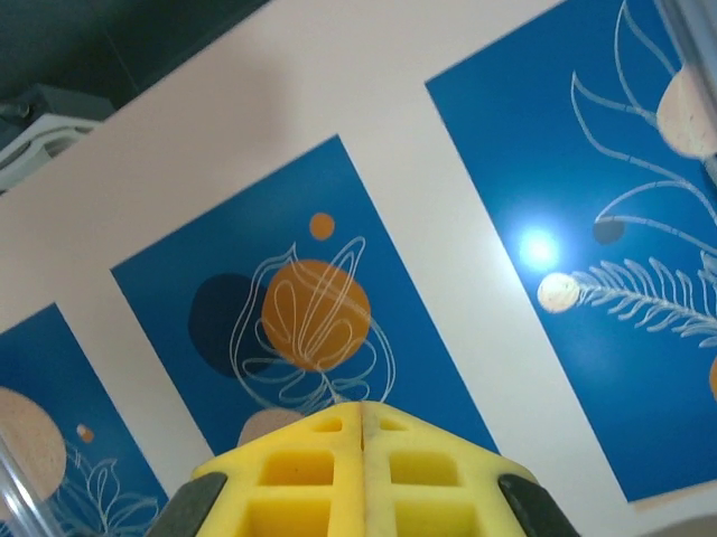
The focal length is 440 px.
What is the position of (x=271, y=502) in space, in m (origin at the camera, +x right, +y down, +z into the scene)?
(-0.012, 0.033, 0.061)

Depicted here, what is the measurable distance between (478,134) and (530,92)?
0.074 meters

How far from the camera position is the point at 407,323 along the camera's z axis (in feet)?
1.965

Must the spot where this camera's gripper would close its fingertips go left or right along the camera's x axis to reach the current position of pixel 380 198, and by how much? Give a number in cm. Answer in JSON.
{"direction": "right", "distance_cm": 3.0}

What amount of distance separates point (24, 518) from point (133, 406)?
31.9cm

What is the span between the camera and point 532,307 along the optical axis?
0.560 metres

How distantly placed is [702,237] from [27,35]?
10.877 ft

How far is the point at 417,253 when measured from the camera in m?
0.578

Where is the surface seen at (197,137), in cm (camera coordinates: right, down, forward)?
(-22.0, -18.3, 60.9)

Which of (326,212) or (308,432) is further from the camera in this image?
(326,212)

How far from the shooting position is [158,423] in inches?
28.16

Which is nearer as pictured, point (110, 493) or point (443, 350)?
point (443, 350)

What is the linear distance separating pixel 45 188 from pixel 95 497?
1.771ft

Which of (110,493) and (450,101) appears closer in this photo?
(450,101)

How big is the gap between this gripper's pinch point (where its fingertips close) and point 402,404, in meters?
0.559

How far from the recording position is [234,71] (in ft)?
1.907

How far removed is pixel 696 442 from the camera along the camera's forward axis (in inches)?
21.73

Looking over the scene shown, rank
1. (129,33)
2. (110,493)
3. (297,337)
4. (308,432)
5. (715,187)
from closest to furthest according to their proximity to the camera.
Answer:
(308,432) → (715,187) → (297,337) → (110,493) → (129,33)

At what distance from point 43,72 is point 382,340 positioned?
299.6cm

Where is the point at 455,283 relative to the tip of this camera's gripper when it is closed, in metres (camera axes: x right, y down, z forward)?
(0.128, -0.014, 0.481)

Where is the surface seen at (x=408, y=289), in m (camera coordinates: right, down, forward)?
(0.070, 0.028, 0.589)

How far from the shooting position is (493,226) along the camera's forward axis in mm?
552

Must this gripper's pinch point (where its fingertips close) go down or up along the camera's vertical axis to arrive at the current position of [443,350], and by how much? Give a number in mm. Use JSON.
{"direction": "down", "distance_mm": 78}

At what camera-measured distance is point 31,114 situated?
8.863ft

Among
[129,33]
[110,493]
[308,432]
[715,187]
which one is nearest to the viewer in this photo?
[308,432]

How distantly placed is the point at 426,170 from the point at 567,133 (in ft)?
0.555

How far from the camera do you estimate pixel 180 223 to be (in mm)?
639
